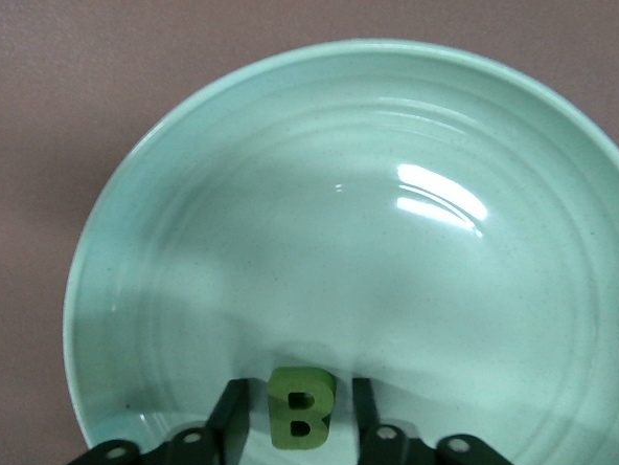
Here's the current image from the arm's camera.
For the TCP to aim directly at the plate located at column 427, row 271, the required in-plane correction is 47 mm to the right and 55 mm up.
